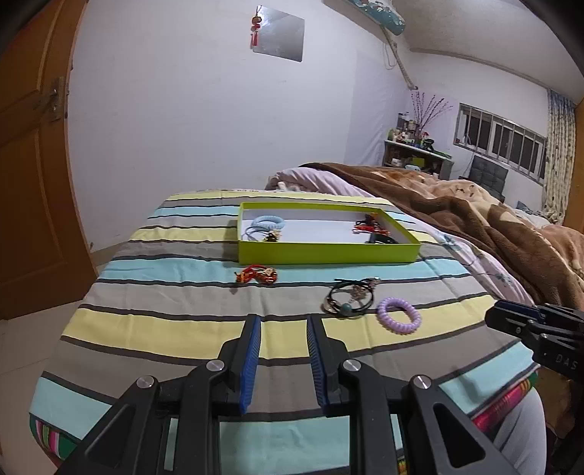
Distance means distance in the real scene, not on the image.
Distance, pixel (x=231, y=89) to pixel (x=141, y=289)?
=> approximately 135.4 cm
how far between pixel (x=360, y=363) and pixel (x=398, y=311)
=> approximately 19.9 cm
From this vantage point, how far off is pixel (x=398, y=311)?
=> approximately 24.3 cm
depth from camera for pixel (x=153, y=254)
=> approximately 29.4 cm
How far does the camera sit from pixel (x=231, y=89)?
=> approximately 116.8 cm
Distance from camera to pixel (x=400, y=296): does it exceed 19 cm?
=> yes
